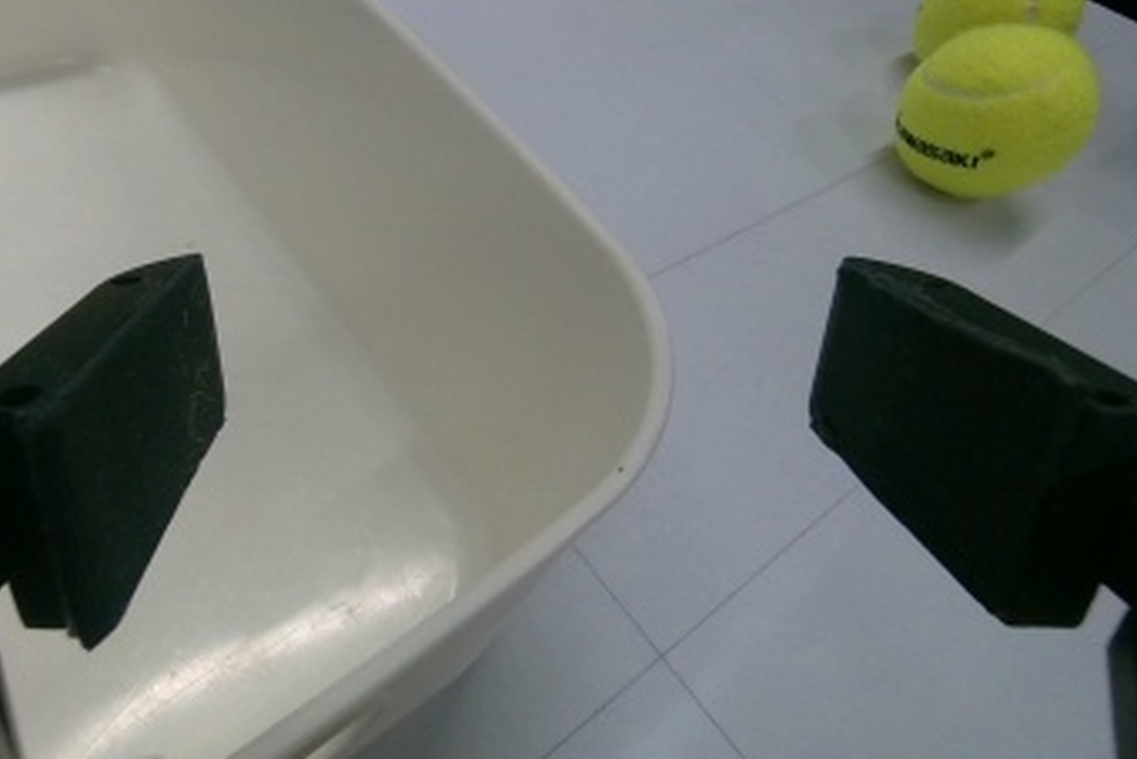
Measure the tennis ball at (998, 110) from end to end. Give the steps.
True span ≈ 6.3 cm
Edge pixels: (998, 25), (998, 192)
Apparent span = 192 − 25 = 167 px
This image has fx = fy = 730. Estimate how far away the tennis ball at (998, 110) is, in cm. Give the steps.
Depth = focal length × true span ÷ apparent span = 730 × 6.3 ÷ 167 = 27.5 cm
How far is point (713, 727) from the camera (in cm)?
16.3
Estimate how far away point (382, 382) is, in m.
0.199
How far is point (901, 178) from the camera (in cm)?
31.4
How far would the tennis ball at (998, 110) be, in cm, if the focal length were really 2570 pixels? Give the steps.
Depth = focal length × true span ÷ apparent span = 2570 × 6.3 ÷ 167 = 97.0 cm
